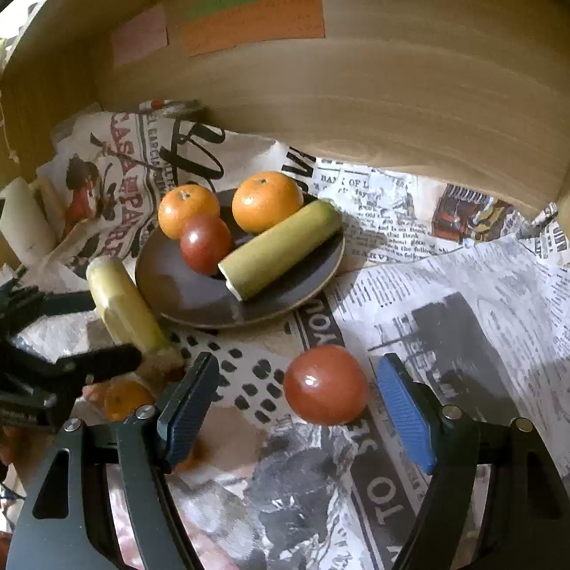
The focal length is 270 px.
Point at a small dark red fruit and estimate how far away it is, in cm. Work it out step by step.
Pixel: (205, 240)
Opposite edges: (189, 266), (220, 218)
Apparent span = √((220 − 189)² + (266 − 218)²) = 57 px
True span ≈ 4.6 cm
Depth = focal length × true span / apparent span = 270 × 4.6 / 57 = 21.8 cm
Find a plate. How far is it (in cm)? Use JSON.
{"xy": [183, 295], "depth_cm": 21.0}
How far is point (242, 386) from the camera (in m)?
0.164
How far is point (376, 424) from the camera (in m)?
0.143
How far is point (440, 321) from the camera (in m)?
0.187
